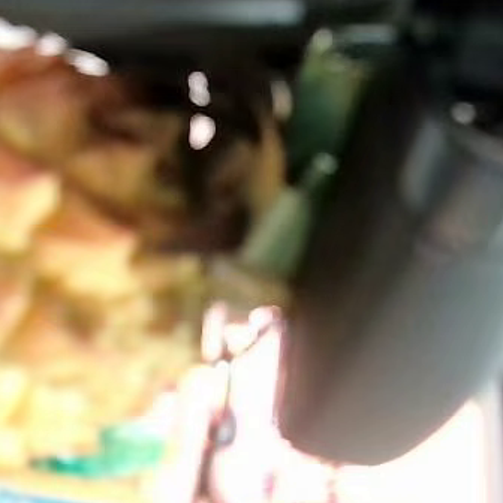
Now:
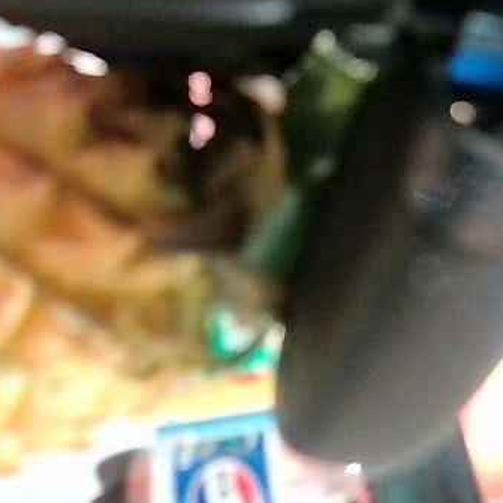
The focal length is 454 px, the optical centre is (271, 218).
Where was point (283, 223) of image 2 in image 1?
moved
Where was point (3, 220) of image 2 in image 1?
moved
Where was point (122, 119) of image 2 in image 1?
moved
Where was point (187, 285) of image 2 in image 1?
moved
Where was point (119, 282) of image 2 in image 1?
moved
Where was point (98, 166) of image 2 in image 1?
moved
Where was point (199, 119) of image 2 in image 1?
moved
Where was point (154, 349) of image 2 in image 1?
moved
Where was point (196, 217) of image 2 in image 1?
moved
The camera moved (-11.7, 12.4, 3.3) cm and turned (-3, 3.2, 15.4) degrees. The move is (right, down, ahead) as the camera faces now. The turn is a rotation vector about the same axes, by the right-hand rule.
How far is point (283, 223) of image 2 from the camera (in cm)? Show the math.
Match in image 1: it moved, so can't triangulate
Depth by eye: about 7.1 cm
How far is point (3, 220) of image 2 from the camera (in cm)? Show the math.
Match in image 1: it moved, so can't triangulate
Depth by eye: about 7.2 cm
